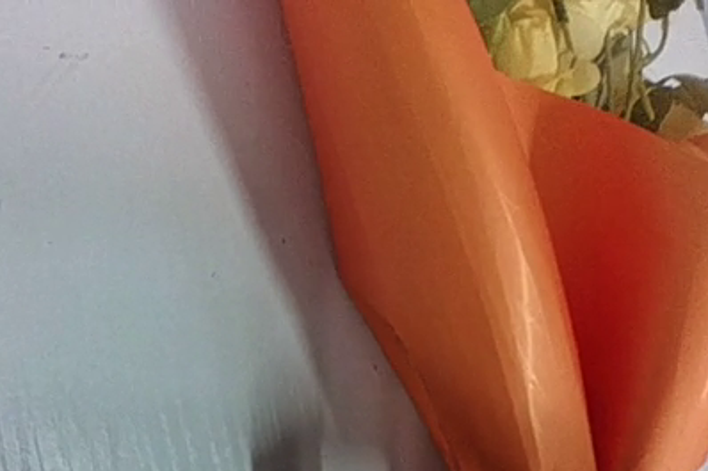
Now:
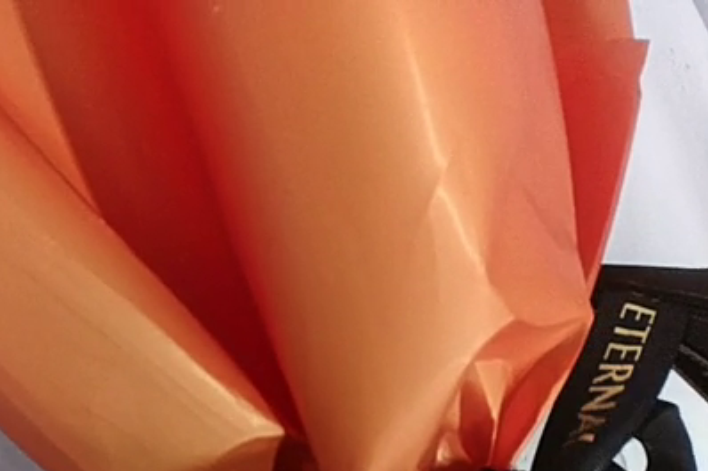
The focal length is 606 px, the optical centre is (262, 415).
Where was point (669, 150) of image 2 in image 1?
hidden
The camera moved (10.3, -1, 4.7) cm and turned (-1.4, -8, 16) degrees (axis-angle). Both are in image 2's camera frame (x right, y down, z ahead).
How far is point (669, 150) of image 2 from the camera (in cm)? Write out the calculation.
In image 1: hidden, so can't triangulate
Depth ~ 28.8 cm
